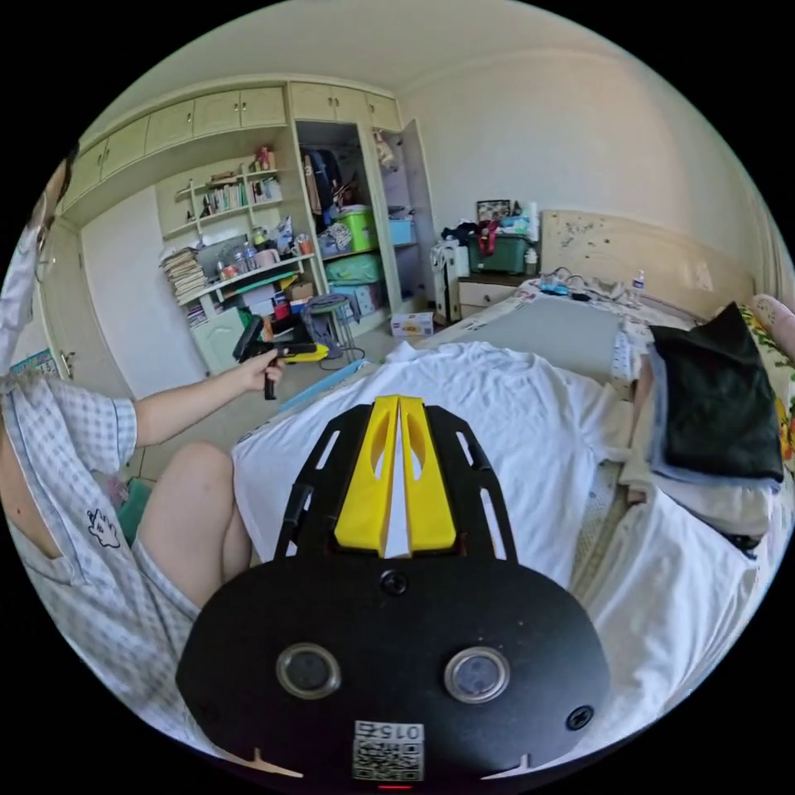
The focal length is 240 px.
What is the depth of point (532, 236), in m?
2.157
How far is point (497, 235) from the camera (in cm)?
219.3
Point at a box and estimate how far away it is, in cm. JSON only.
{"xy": [417, 324], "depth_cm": 305.7}
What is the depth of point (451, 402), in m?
0.695
